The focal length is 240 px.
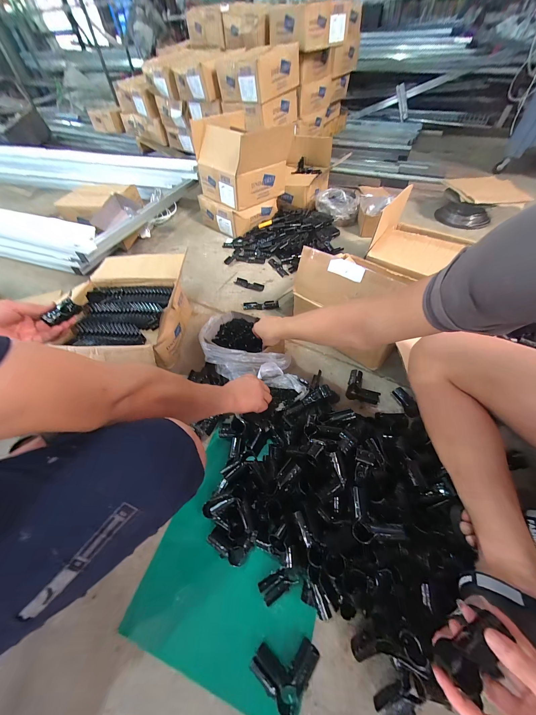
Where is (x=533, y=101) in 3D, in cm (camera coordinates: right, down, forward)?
(145.2, -139.9, 133.6)

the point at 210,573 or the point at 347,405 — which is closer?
the point at 210,573

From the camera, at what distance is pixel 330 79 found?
1.411m

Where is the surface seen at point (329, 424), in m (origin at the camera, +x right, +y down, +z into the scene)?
(0.134, 0.146, 0.533)

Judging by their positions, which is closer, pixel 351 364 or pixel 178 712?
pixel 178 712

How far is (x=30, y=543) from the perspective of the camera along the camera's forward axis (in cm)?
22.0

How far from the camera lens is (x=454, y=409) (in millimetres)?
469

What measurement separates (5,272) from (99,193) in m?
0.589

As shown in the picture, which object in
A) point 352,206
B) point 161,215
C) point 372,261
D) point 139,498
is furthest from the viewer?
point 161,215

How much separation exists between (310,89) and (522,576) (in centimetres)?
205.8

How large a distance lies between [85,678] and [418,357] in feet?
2.597

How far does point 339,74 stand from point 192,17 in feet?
3.059

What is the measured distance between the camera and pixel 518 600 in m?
0.336

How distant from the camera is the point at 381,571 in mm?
397

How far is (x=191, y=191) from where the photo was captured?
1362 millimetres

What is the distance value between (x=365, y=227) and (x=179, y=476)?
1262 millimetres

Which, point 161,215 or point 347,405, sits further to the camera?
point 161,215

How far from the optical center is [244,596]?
18.58 inches

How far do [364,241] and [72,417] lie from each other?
123.5cm

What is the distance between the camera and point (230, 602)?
1.524 feet

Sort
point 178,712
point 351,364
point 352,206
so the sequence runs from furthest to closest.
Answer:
point 352,206 > point 351,364 > point 178,712

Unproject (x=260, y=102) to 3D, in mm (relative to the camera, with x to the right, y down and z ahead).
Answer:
(-34, -1215, 1164)

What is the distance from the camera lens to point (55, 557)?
222 millimetres
